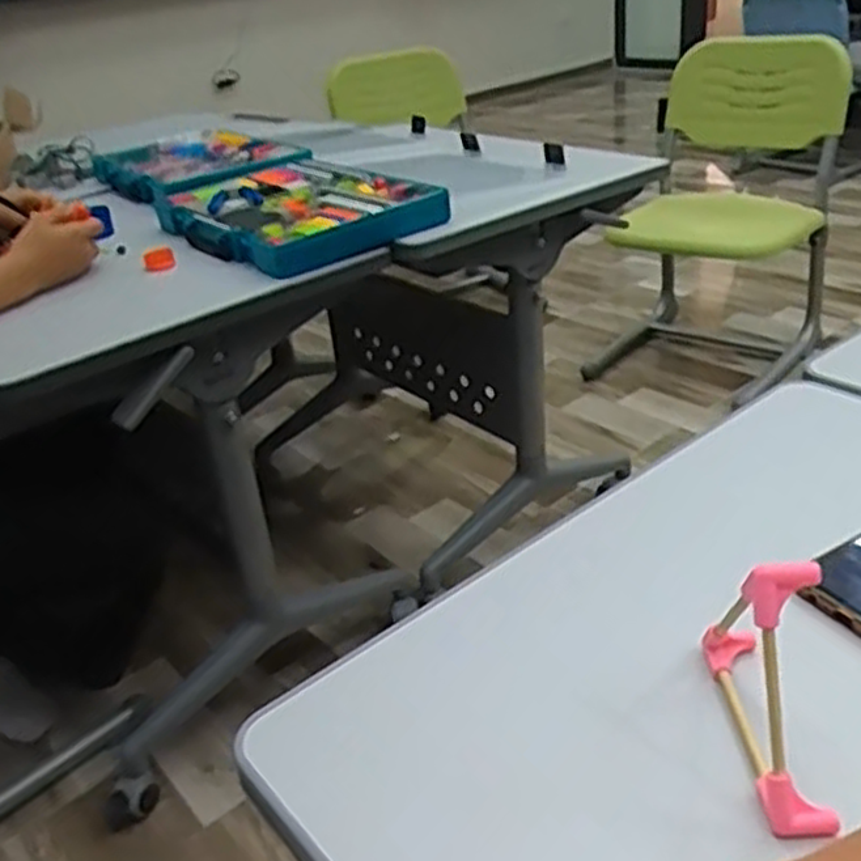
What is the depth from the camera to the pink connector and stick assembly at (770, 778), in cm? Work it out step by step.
Opposite edges: (759, 565), (781, 839)
True span parallel to the image plane ≈ 11.5 cm
Apparent span = √((781 − 759)² + (839 − 565)²) = 275 px
Focal length ≈ 890 px
Distance from the camera = focal length × true span ÷ apparent span = 890 × 11.5 ÷ 275 = 37.2 cm
